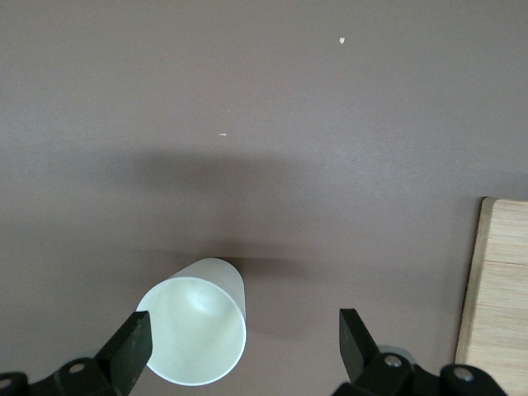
Query: How far would my fingertips travel in a straight line to get to the cup seen at (196, 307) in centimetres? Just the number.
Result: 13.4
